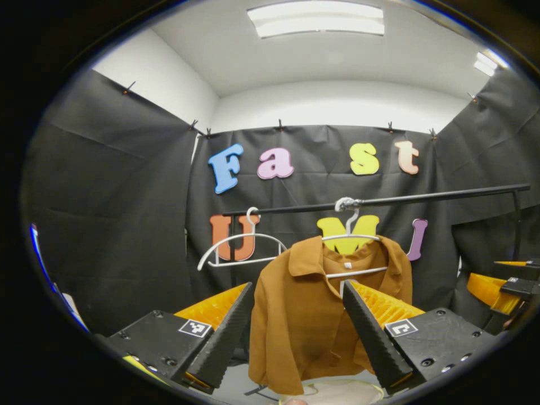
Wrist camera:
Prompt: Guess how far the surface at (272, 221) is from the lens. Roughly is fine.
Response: Around 95 cm.

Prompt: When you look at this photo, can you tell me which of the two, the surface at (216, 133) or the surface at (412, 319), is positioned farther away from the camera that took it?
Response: The surface at (216, 133).

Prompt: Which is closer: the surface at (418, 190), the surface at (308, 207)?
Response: The surface at (308, 207).

